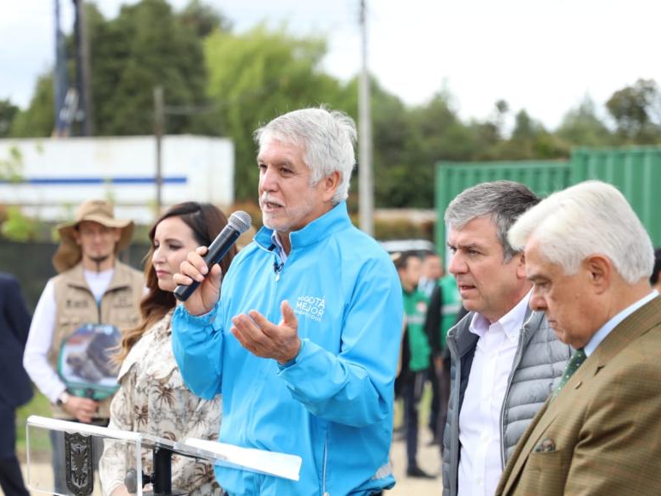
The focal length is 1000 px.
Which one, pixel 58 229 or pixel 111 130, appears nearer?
pixel 58 229

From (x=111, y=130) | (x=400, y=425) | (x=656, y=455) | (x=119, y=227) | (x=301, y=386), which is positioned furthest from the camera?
(x=111, y=130)

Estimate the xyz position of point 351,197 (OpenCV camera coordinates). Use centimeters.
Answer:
(118, -276, 5525)

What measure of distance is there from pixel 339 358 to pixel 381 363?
161 millimetres

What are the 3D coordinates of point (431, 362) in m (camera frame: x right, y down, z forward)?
(1.15, 1.30, 11.43)

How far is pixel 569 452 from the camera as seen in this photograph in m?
2.19

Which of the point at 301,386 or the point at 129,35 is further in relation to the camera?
the point at 129,35

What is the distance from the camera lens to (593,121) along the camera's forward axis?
5587cm

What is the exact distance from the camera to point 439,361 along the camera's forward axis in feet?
37.0

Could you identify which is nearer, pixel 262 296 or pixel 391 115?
pixel 262 296

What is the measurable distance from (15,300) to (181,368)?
3595 mm

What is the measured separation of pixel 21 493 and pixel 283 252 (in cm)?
387

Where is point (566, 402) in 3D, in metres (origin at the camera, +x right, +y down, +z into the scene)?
(0.53, 0.35, 2.26)

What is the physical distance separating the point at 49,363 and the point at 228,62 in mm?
60818

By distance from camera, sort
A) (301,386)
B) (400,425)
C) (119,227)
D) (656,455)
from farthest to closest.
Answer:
(400,425), (119,227), (301,386), (656,455)

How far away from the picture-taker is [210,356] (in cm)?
337

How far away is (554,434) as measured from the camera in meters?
2.23

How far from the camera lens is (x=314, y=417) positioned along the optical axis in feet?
10.3

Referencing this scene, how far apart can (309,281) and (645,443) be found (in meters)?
1.36

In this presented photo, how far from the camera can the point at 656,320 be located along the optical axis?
7.37ft

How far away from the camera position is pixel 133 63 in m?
56.9

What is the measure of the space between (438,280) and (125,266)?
6330 mm

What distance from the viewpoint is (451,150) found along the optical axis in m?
63.1
